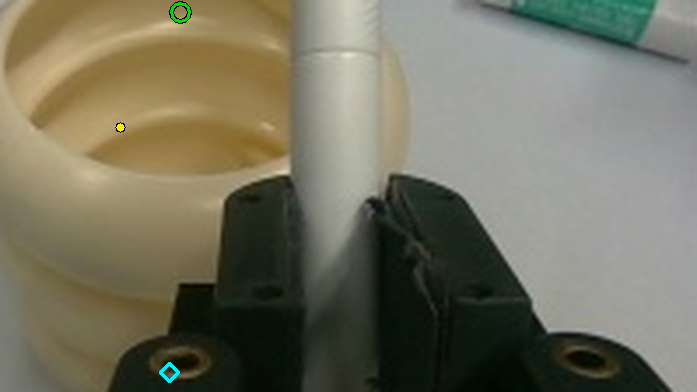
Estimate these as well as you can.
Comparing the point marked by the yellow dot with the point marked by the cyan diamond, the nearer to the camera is the point marked by the cyan diamond.
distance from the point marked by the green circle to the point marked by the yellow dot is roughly 1.7 in
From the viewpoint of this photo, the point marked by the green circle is 8.2 in away.
